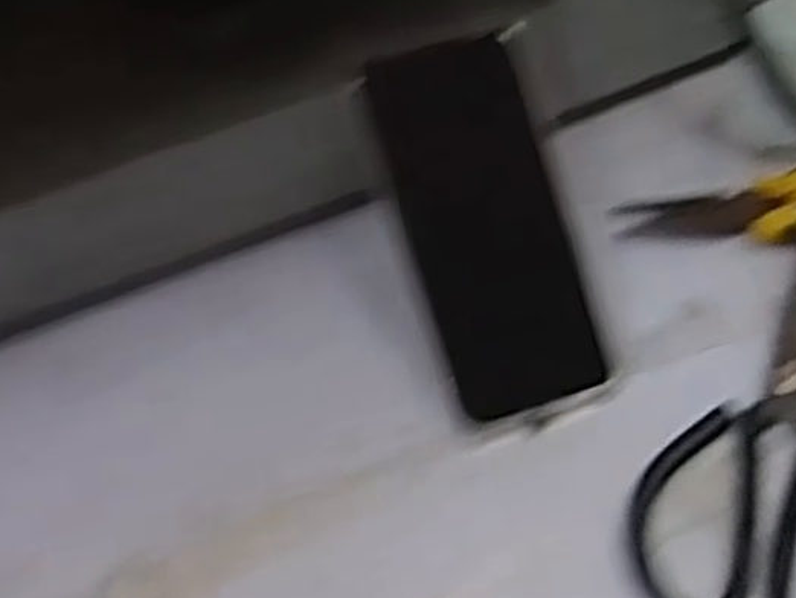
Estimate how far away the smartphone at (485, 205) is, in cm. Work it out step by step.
Opposite edges: (428, 46), (542, 415)
True size across the view ~ 16.2 cm
Size in pixels = sqrt((542 - 428)**2 + (415 - 46)**2) = 386 px
Focal length ~ 1090 px
Depth = focal length * true size / size in pixels = 1090 * 16.2 / 386 = 45.7 cm
